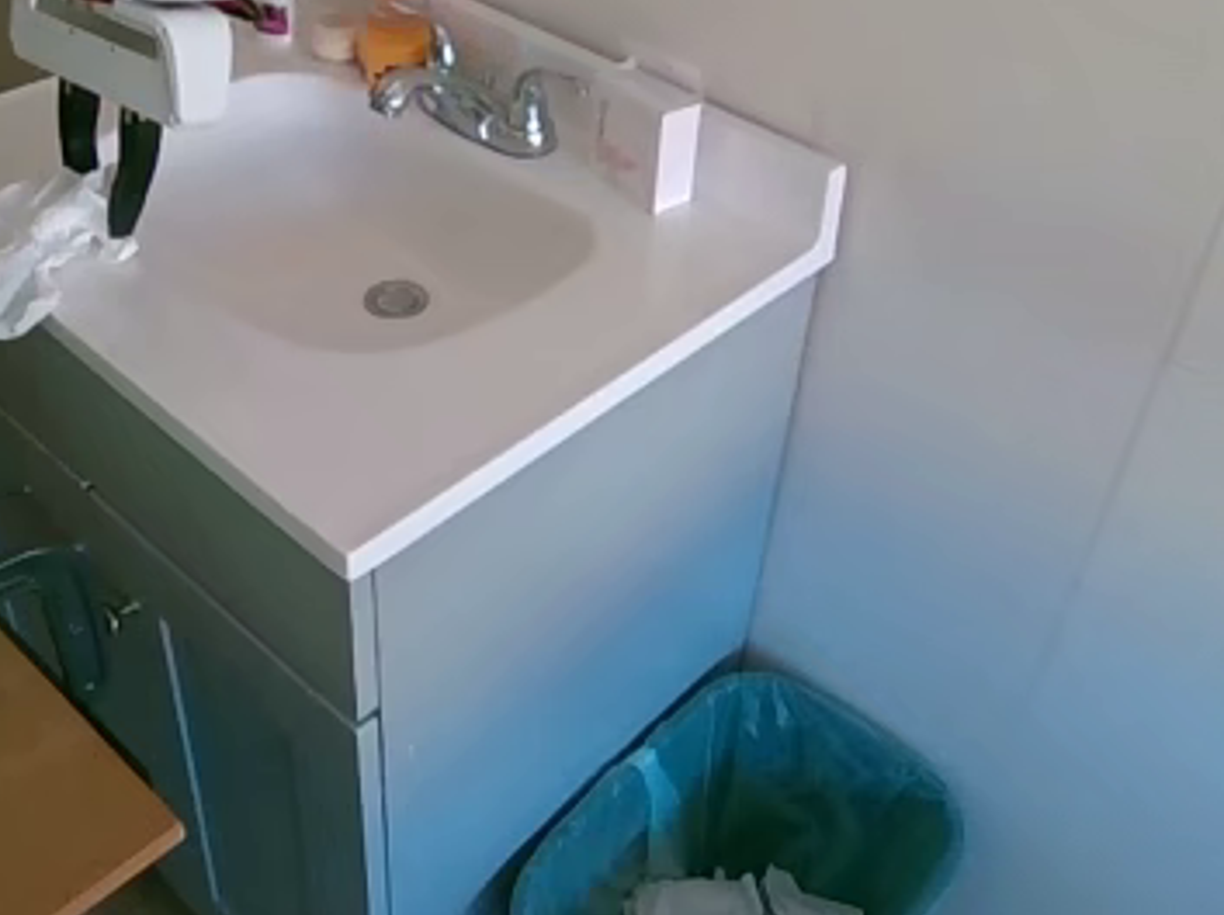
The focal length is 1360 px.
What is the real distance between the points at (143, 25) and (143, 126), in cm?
6.9
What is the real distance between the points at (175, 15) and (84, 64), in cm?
10.7
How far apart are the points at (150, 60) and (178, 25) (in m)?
0.04
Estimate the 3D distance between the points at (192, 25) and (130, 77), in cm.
6.5
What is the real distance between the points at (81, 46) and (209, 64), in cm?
11.1
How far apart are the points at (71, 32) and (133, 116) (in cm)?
7.6
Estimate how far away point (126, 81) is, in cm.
88.0
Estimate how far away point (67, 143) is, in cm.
95.0
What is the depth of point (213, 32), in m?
0.85
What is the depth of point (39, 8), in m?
0.93
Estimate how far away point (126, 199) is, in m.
0.92
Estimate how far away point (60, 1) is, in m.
0.92
